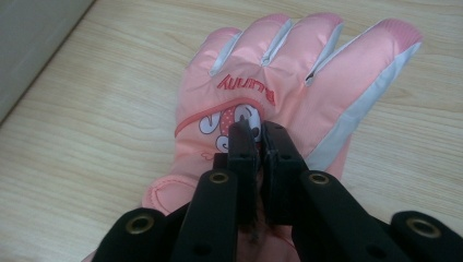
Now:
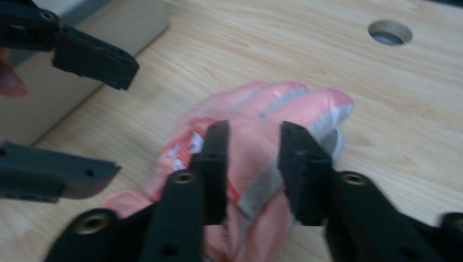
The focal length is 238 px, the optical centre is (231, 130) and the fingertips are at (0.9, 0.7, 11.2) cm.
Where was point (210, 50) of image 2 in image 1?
[166, 11]
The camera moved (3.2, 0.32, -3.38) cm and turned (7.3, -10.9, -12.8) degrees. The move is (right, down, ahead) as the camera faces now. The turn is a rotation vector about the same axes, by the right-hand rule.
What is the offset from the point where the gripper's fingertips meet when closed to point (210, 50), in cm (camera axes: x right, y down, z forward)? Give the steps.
Match in image 1: (166, 11)
Lens distortion: small
With the camera's turn undone = (166, 11) rotated by (-7.3, 10.9, 12.8) degrees = (237, 43)
Shift in x = 237 − 210 = 27 px
Pixels from centre = 237 − 231 = 6 px
Depth = (focal length × move right − pixels from centre × move ahead) ÷ shift = (238 × 3.2 − 6 × (-3.38)) ÷ 27 = (761.6 − (-20.28)) ÷ 27 = 781.88 ÷ 27 = 29.0 cm
Right of the camera = (x − centre x) × depth ÷ focal length = (210 − 231) × 29.0 ÷ 238 = -2.6 cm
Down from the camera = (y − centre y) × depth ÷ focal length = (50 − 130) × 29.0 ÷ 238 = -9.7 cm
From the fingertips = (right, down, depth) − fingertips = (-2.6, -9.7, 29.0) − (0.9, 0.7, 11.2) = (-3.5, -10.4, 17.8) cm
Would the fingertips close on that exact spot? no
